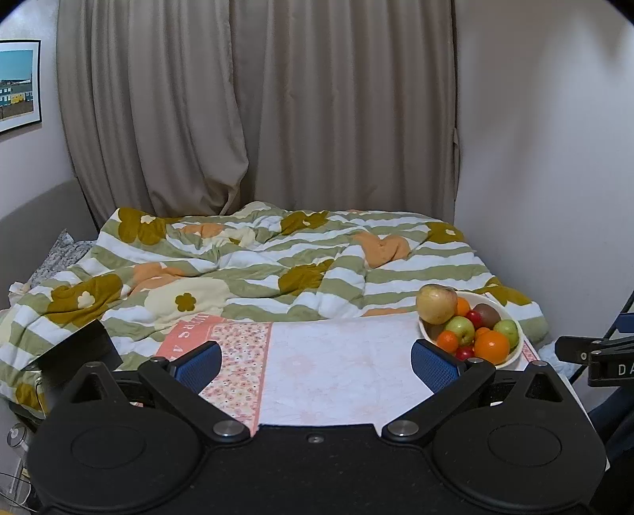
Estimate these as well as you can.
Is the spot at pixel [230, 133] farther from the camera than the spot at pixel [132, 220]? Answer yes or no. Yes.
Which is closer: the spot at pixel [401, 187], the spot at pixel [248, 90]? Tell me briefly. The spot at pixel [248, 90].
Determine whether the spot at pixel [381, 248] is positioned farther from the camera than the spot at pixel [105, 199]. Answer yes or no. No.
